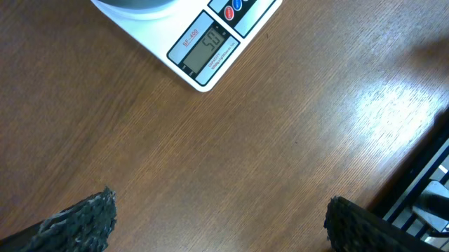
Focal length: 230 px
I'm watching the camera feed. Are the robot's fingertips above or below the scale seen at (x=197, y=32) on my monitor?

below

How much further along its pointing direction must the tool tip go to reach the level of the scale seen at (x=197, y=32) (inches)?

~8.1 inches

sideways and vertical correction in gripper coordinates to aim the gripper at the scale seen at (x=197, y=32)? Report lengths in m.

0.031 meters left; 0.055 meters up

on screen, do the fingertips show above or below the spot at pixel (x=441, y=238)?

above

